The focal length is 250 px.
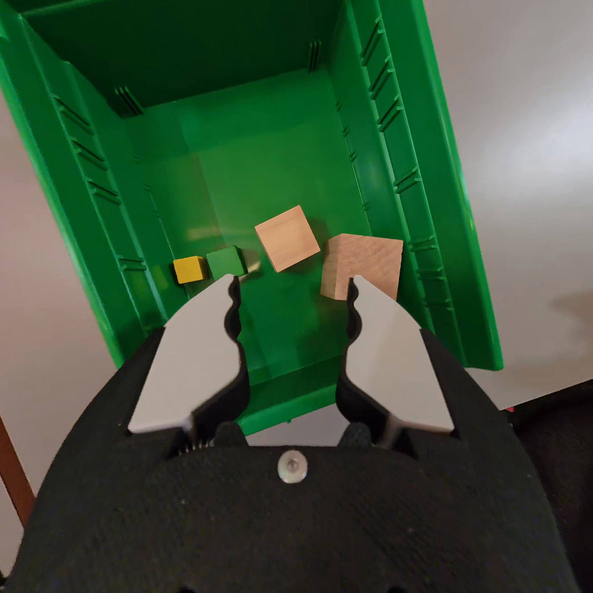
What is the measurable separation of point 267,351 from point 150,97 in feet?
0.772

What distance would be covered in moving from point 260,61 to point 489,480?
282 mm

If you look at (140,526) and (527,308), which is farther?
(527,308)

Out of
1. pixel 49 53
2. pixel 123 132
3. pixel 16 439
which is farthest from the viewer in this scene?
pixel 16 439

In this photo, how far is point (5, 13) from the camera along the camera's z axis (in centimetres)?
12.5

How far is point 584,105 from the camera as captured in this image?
259mm

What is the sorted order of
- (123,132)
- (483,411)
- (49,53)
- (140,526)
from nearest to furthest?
(140,526)
(483,411)
(49,53)
(123,132)

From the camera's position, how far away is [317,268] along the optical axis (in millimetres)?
239

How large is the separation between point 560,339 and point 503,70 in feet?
0.945

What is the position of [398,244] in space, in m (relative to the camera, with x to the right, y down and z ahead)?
(0.079, -0.041, 0.193)

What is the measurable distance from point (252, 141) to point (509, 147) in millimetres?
258

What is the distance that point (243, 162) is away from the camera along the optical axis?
22.3 cm

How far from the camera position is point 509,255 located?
26.5 cm

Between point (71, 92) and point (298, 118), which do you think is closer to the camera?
point (71, 92)

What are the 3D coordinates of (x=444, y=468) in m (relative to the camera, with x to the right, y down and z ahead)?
(0.031, 0.036, 0.052)

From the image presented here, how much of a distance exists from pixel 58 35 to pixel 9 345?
0.236m

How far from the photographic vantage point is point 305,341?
24.4cm

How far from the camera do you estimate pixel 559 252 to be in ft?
0.887

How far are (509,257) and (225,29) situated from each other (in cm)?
32.3

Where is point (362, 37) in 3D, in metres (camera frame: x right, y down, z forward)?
(0.046, -0.181, 0.174)

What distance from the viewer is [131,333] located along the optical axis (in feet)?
0.470

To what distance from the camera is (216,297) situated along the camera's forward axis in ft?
0.350

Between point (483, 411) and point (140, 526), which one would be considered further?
point (483, 411)
